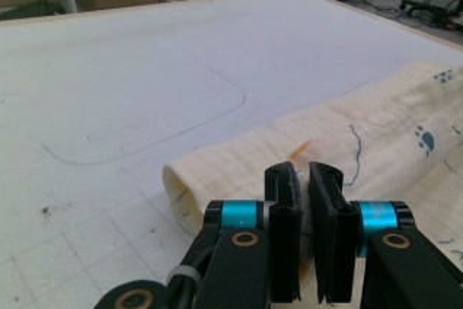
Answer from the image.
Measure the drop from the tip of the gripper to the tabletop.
4.9 cm

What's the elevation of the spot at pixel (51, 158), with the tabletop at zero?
0.0 cm

